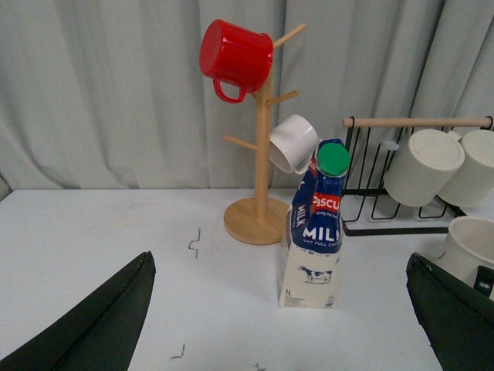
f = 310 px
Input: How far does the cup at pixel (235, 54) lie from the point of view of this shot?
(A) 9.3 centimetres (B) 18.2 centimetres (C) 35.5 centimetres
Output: (C) 35.5 centimetres
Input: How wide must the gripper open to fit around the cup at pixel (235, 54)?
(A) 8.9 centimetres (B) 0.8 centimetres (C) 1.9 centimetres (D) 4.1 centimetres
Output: (A) 8.9 centimetres
